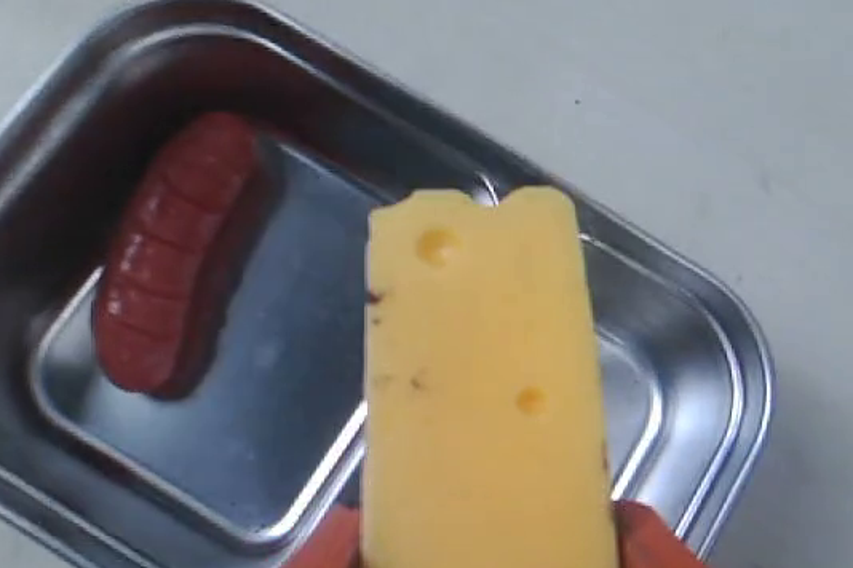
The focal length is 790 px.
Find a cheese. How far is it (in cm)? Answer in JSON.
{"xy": [489, 533], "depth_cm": 9.6}
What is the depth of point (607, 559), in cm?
9.7
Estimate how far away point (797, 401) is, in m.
0.28
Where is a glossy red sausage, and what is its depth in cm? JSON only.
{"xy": [163, 295], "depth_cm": 24.4}
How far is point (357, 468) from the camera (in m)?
0.26
